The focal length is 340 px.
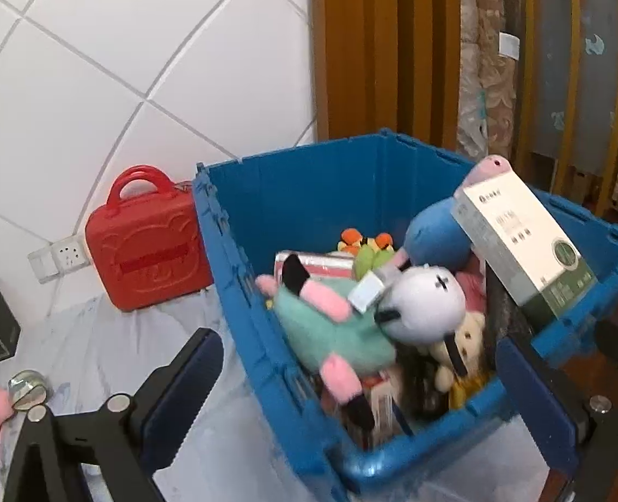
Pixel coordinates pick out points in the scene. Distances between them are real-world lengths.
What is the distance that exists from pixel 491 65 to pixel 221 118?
1.028 meters

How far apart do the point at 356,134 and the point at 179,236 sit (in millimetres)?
544

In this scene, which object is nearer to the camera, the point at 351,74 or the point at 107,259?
the point at 107,259

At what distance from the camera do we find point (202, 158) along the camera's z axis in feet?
2.641

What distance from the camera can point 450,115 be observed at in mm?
968

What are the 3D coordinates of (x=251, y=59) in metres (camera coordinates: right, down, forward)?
(-0.160, -0.472, 0.744)

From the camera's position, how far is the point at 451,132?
1005 millimetres

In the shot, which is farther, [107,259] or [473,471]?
[107,259]

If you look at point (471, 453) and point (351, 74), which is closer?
point (471, 453)

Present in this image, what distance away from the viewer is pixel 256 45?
2.400 ft

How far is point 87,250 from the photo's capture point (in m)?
0.730

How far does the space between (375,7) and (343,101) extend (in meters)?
0.279

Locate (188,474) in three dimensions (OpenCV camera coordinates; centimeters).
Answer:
(-19.4, 33.3, 40.6)

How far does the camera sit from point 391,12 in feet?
2.358

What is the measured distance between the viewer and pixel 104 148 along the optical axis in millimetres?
663

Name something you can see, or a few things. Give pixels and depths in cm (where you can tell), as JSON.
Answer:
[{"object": "red toy suitcase", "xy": [151, 244], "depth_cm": 65.5}, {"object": "blue plastic bin", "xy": [304, 195], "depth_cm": 65.8}, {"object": "white round plush", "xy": [426, 299]}]

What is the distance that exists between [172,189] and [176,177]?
0.428ft

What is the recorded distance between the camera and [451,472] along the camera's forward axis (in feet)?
1.198
